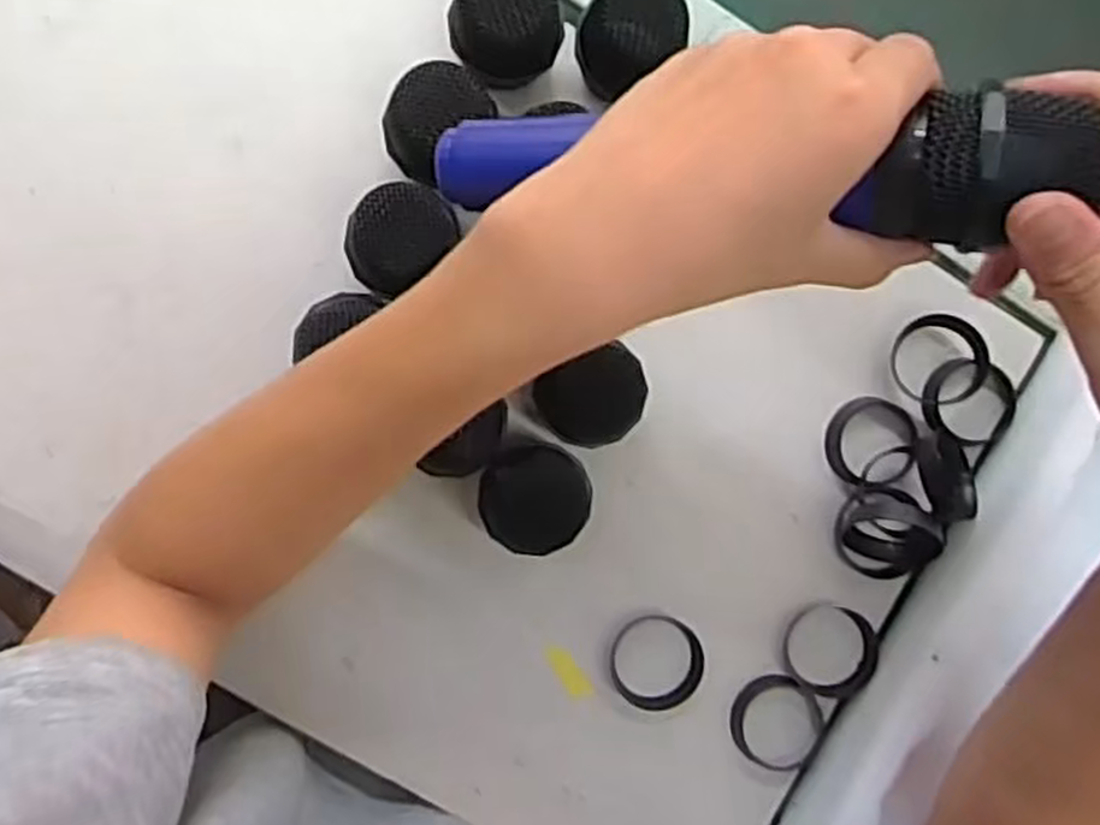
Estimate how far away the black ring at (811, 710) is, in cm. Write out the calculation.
Edges: (776, 673), (776, 772)
Physical size ≈ 4.8 cm
Apparent size = 772 - 673 = 99 px
Focal length ≈ 920 px
Distance = focal length · physical size / apparent size = 920 · 4.8 / 99 = 44.6 cm
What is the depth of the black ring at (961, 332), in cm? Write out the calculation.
Edges: (890, 358), (990, 358)
Physical size ≈ 4.8 cm
Apparent size = 990 - 890 = 100 px
Distance = focal length · physical size / apparent size = 920 · 4.8 / 100 = 44.2 cm
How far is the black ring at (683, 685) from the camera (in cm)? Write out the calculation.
Edges: (656, 613), (656, 712)
Physical size ≈ 4.7 cm
Apparent size = 712 - 613 = 99 px
Distance = focal length · physical size / apparent size = 920 · 4.7 / 99 = 43.7 cm
